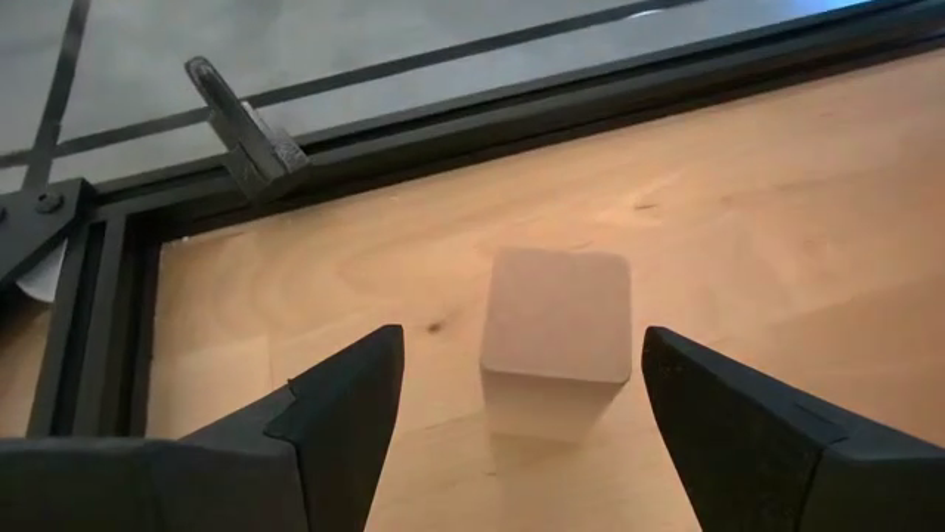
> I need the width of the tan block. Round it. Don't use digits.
three centimetres
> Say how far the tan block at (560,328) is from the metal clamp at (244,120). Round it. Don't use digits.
fifteen centimetres
